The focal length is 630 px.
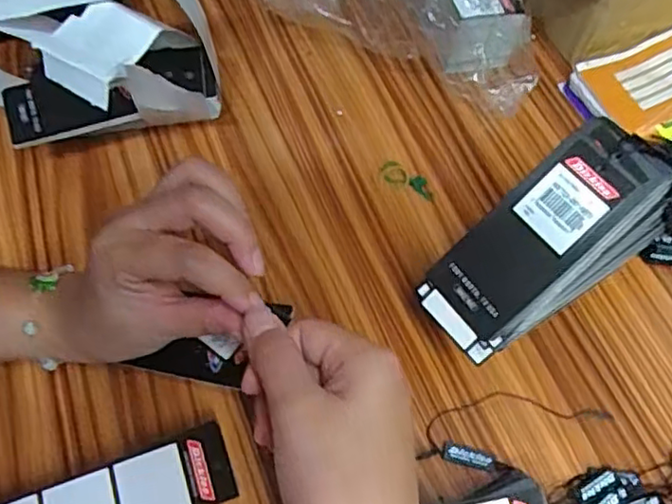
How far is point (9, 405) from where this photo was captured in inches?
13.73

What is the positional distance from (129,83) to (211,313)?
6.16 inches

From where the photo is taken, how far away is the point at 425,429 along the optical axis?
13.49 inches

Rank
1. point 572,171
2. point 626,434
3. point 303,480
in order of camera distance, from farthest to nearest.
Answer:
point 626,434
point 572,171
point 303,480

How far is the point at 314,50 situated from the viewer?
18.99 inches

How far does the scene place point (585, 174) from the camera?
11.94 inches

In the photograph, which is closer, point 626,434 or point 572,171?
point 572,171

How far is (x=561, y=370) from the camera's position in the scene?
1.174 feet

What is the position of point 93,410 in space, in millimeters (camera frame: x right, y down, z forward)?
(-132, 86, 350)

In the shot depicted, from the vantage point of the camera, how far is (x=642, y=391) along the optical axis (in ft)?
1.155

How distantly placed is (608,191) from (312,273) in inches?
7.23

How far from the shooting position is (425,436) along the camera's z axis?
0.340 meters

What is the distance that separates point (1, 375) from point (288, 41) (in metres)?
0.305

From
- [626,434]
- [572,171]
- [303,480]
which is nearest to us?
[303,480]

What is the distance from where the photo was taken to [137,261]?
0.269 metres

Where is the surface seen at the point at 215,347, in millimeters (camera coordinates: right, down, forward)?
(-62, 50, 331)

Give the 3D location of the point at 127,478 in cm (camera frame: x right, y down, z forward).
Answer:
(-10.0, 10.9, 30.8)

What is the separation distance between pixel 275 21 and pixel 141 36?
14.6 centimetres

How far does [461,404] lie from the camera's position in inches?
13.80

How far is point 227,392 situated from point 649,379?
0.242m

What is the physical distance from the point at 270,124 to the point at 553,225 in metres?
0.225

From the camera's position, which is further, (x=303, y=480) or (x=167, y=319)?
(x=167, y=319)

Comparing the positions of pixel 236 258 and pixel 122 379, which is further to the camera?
pixel 122 379
